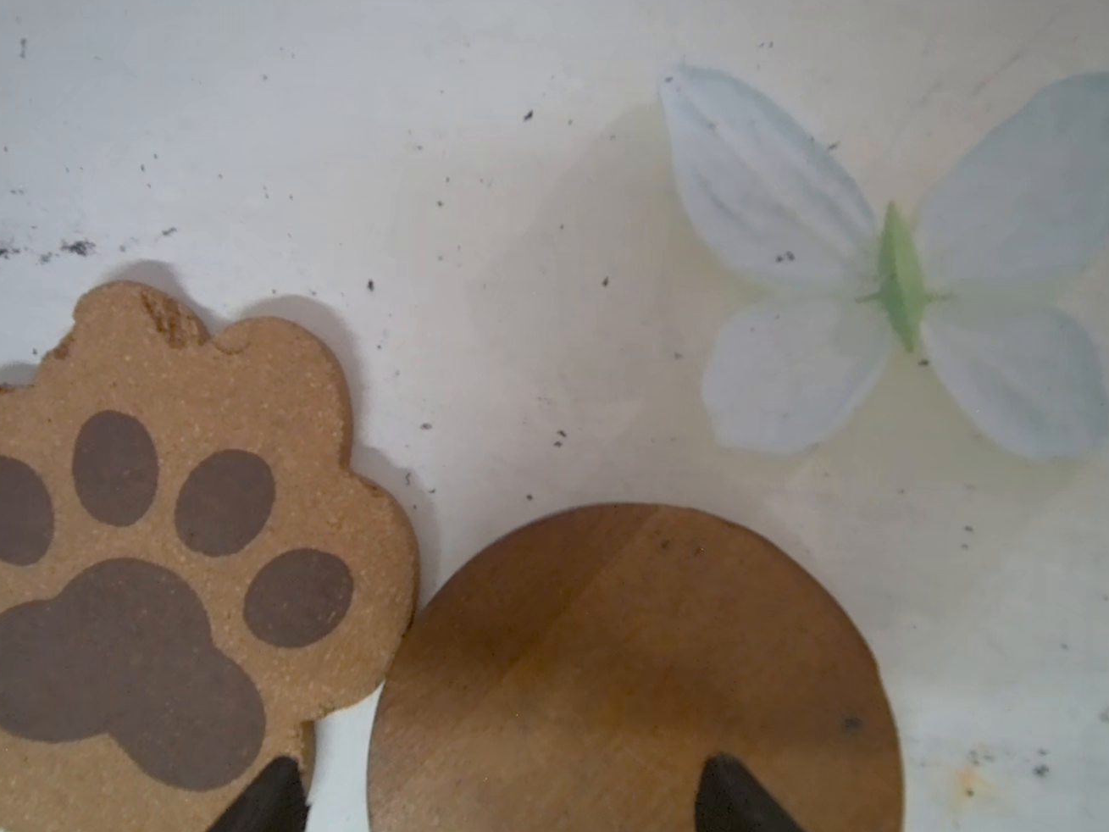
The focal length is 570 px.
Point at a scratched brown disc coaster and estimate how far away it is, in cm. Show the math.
Pixel: (632, 642)
Edges: (376, 723), (893, 723)
Apparent size = 893 - 376 = 517 px
Actual size ~ 10.5 cm
Distance = focal length * actual size / apparent size = 570 * 10.5 / 517 = 11.6 cm
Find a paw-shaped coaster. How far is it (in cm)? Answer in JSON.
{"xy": [169, 565], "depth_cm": 12.8}
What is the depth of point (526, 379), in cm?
13.1
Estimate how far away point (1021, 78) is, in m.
0.127
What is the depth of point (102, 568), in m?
0.129
